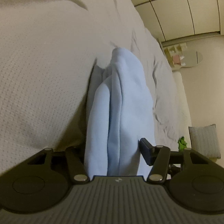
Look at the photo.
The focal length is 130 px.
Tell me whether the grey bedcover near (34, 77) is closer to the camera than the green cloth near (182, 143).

yes

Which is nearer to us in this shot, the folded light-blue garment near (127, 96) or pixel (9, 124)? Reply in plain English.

Pixel (9, 124).

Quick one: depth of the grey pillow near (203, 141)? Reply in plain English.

Approximately 104.4 cm.

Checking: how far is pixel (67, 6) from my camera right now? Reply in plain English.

The camera is 12.5 cm from pixel (67, 6).

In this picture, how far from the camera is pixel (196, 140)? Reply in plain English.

It's about 108.8 cm away.

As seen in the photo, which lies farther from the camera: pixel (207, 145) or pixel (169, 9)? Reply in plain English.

It's pixel (169, 9).

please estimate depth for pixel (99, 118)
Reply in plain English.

Looks like 10.9 cm.

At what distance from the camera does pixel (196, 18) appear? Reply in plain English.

It's about 134.3 cm away.

